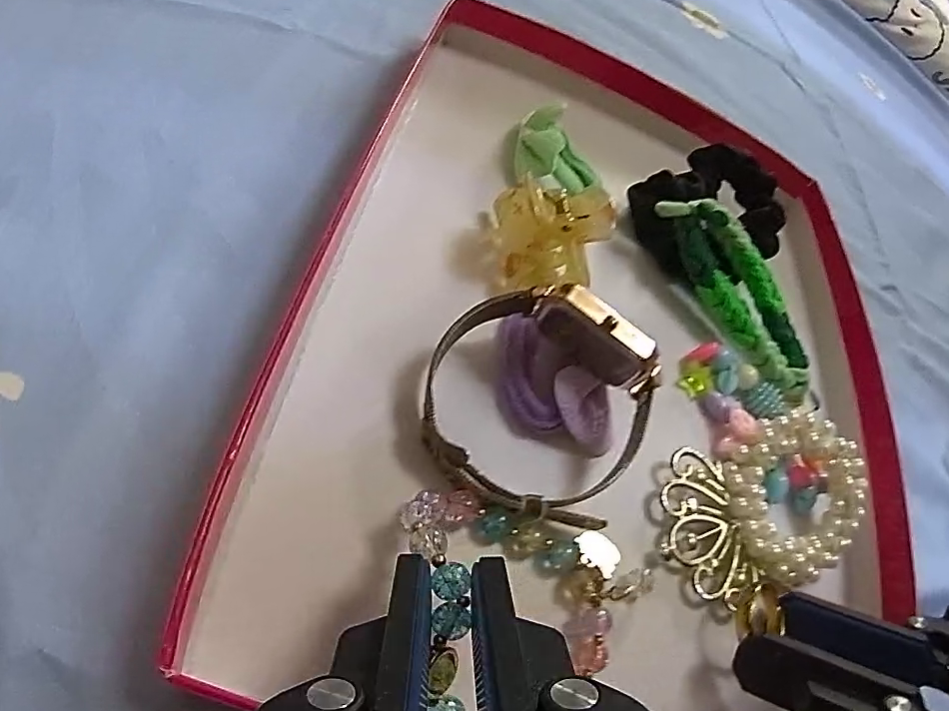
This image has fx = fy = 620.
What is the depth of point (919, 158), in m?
0.48
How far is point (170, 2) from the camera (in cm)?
20.8
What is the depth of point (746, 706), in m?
0.15
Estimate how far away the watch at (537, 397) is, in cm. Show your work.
Actual size ≈ 5.9 cm
Edge pixels: (493, 504), (583, 287)
Size in the image = sqrt((583 - 493)^2 + (504 - 287)^2) = 235 px
Depth = focal length * actual size / size in the image = 620 * 5.9 / 235 = 15.6 cm
